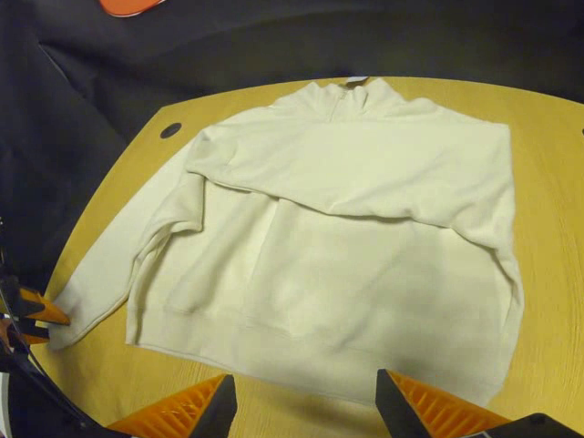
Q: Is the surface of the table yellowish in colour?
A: Yes, it is.
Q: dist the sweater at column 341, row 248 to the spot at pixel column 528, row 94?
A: about 0.548 m
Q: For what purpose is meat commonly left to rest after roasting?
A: Meat is rested so that it retains more of its juices when it is carved.
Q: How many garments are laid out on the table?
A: There is one garment on the table.
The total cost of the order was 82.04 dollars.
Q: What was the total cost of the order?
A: The total cost of the order was 82.04 dollars.
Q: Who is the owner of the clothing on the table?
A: The photo cannot show that.
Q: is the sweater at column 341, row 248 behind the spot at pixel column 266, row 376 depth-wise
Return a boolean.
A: true
